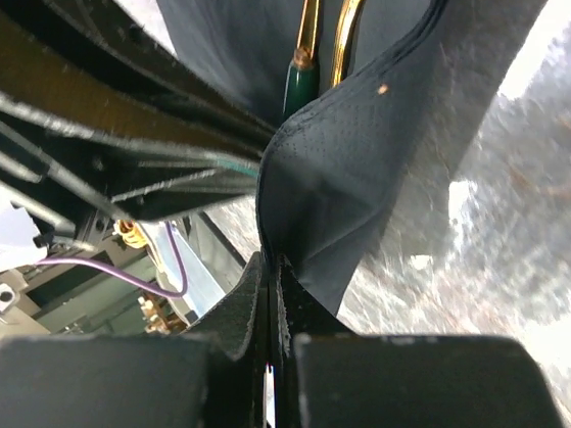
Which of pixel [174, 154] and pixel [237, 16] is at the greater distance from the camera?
pixel [237, 16]

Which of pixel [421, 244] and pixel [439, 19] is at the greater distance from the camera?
pixel [421, 244]

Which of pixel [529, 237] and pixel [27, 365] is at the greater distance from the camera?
pixel [529, 237]

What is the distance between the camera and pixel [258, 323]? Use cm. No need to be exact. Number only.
8

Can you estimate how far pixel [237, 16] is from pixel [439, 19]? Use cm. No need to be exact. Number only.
10

